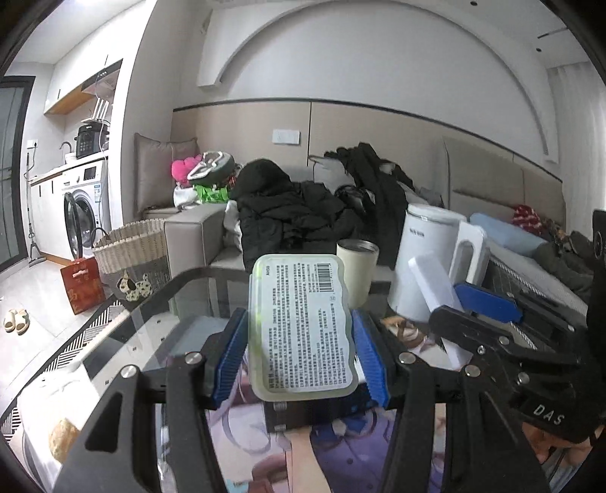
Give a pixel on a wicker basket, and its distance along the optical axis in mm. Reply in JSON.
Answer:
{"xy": [130, 247], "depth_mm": 840}

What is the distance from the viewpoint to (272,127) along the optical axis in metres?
1.331

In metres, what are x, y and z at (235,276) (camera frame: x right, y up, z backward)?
(-0.175, -0.063, -0.598)

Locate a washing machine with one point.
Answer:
[81, 212]

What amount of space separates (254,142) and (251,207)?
0.599m

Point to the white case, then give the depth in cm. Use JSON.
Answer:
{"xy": [432, 280], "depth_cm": 12.8}

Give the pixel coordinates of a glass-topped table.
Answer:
(151, 322)

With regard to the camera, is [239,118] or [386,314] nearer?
[386,314]

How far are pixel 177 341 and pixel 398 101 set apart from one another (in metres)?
1.698

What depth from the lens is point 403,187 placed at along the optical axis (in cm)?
106.6

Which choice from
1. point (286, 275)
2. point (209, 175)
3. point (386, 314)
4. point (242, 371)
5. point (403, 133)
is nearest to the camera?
point (286, 275)

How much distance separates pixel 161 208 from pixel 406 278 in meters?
1.364

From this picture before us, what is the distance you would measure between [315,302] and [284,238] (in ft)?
2.625

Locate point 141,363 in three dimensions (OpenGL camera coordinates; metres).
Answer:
(-0.241, -0.167, -0.259)

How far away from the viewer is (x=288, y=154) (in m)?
1.377

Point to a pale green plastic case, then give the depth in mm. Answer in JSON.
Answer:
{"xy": [300, 325], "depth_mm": 110}

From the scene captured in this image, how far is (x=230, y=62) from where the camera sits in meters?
1.199

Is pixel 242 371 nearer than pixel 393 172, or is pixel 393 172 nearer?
pixel 242 371

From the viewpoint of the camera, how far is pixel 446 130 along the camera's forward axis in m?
1.235

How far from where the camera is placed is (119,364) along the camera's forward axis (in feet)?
0.794

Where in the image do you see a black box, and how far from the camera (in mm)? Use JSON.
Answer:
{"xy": [311, 413], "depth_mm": 196}

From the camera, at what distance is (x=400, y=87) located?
118.6 centimetres

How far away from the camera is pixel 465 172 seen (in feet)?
3.893
